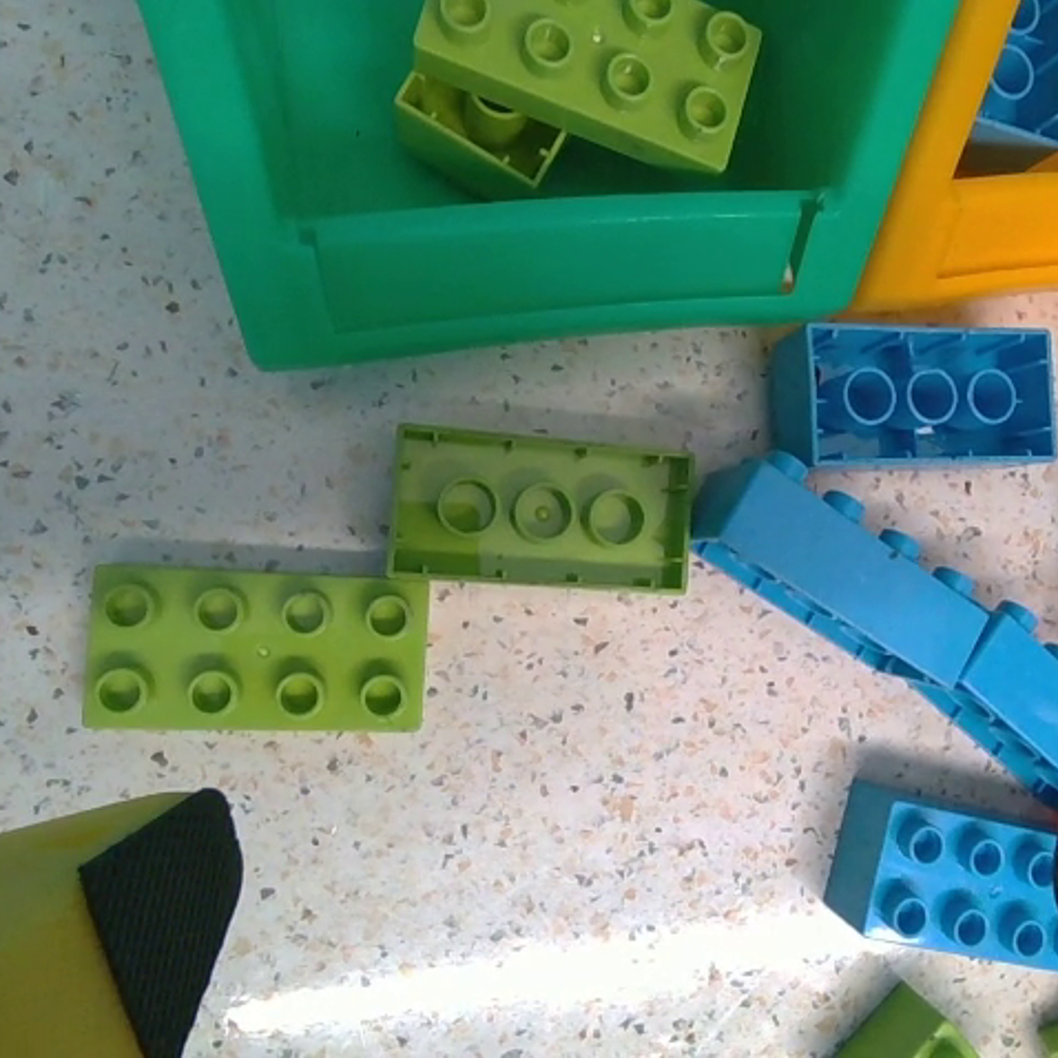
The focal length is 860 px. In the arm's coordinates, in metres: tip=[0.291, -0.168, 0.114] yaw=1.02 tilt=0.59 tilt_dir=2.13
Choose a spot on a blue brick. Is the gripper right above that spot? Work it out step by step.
Blue brick: pixel (957, 875)
Spot straight below the gripper: (516, 701)
Error right in the image ≈ 0.099 m
Error up in the image ≈ -0.041 m
Image right, in the arm's axes = (cos(yaw), sin(yaw)) = (cos(1.02), sin(1.02)) = (0.523, 0.852)
Image up, in the arm's axes = (-sin(yaw), cos(yaw)) = (-0.852, 0.523)
Move = error right * image right + error up * image up = 0.099 * (0.523, 0.852) + (-0.041) * (-0.852, 0.523) = (0.087, 0.063) m
New position = tip + move = (0.291, -0.168) + (0.087, 0.063) = (0.378, -0.105) m
Distance to move = sqrt(0.087^2 + 0.063^2) = 0.107 m
Lined up (within 0.02 m)? 0.107 >= 0.02, so no
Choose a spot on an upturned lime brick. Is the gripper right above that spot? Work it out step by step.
Upturned lime brick: pixel (541, 507)
Spot straight below the gripper: (516, 701)
Error right in the image ≈ 0.003 m
Error up in the image ≈ 0.043 m
Image right, in the arm's axes = (cos(yaw), sin(yaw)) = (cos(1.02), sin(1.02)) = (0.523, 0.852)
Image up, in the arm's axes = (-sin(yaw), cos(yaw)) = (-0.852, 0.523)
Move = error right * image right + error up * image up = 0.003 * (0.523, 0.852) + 0.043 * (-0.852, 0.523) = (-0.035, 0.025) m
New position = tip + move = (0.291, -0.168) + (-0.035, 0.025) = (0.256, -0.143) m
Distance to move = sqrt((-0.035)^2 + 0.025^2) = 0.043 m
Lined up (within 0.02 m)? 0.043 >= 0.02, so no
